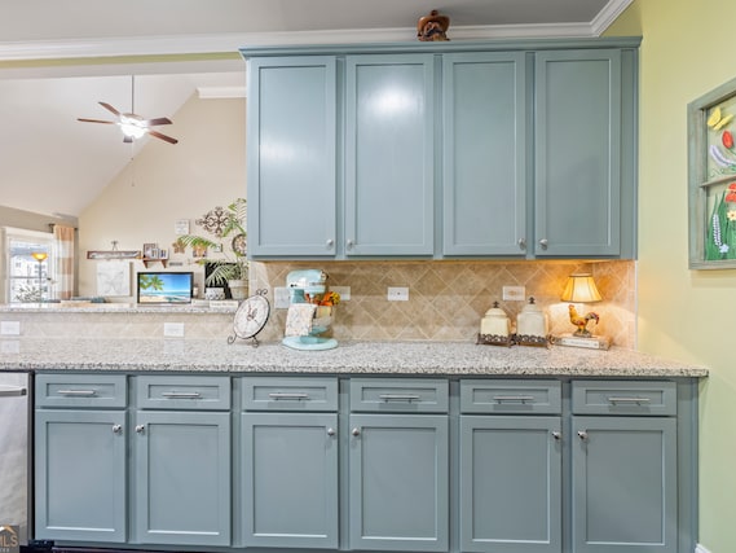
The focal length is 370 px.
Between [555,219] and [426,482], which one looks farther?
[555,219]

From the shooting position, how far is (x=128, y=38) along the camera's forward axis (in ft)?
7.19

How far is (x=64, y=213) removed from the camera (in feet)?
20.4

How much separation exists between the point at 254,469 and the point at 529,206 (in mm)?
1824

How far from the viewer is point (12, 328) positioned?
221cm

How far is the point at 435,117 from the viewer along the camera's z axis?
1.92 meters

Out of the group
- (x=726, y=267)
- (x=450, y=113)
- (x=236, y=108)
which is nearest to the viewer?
(x=726, y=267)

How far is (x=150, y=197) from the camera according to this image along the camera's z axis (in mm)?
6477

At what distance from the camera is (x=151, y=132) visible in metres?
4.52

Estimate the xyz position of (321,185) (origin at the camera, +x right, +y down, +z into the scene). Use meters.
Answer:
(-0.25, -0.47, 1.91)

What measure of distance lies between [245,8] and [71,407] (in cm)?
220

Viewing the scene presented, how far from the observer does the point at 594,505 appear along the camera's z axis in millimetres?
1619

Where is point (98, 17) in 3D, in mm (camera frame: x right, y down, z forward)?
(-1536, -1474, 2015)

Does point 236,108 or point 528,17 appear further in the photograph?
point 236,108

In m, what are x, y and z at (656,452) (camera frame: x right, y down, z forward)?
(1.22, 0.75, 1.63)

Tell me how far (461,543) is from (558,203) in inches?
64.9

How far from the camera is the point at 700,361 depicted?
1.63m

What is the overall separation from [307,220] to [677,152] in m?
1.73

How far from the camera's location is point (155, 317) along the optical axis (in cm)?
222

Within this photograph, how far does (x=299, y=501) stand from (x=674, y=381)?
1.70 metres

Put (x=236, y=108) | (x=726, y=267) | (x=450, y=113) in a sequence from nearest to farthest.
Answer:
1. (x=726, y=267)
2. (x=450, y=113)
3. (x=236, y=108)

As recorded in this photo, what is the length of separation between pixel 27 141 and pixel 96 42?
12.4ft

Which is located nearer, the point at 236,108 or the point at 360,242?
the point at 360,242
